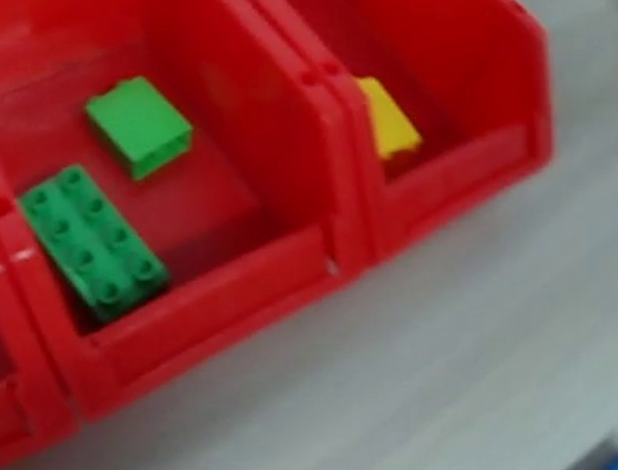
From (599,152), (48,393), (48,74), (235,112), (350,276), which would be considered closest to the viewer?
(48,393)

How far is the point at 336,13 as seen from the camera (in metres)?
0.362

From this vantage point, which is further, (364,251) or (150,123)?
(150,123)

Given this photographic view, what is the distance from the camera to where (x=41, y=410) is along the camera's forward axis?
0.190 metres

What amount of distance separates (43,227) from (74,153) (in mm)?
53

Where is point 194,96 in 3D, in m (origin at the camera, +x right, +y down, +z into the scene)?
(-0.051, -0.063, 0.294)

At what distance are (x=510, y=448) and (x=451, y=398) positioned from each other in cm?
3.5

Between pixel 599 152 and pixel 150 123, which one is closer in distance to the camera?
pixel 150 123

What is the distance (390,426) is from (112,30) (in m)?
0.222

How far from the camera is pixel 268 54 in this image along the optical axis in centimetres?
23.1

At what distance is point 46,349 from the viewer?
0.614ft

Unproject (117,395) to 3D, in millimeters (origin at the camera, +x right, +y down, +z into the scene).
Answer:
(-62, 52, 204)

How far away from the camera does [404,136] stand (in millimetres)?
282

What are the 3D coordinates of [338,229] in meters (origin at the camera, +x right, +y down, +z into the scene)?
(0.011, -0.002, 0.236)

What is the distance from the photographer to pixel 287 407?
25.0 cm

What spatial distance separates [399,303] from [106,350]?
0.133 m

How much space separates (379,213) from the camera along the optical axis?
245mm

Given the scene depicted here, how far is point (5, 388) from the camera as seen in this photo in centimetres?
18.5

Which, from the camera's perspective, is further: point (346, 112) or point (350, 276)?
point (350, 276)

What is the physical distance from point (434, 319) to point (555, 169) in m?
0.126

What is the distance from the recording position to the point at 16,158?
27.1cm

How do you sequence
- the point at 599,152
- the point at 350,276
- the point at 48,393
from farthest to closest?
the point at 599,152, the point at 350,276, the point at 48,393

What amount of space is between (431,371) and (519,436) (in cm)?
5.0
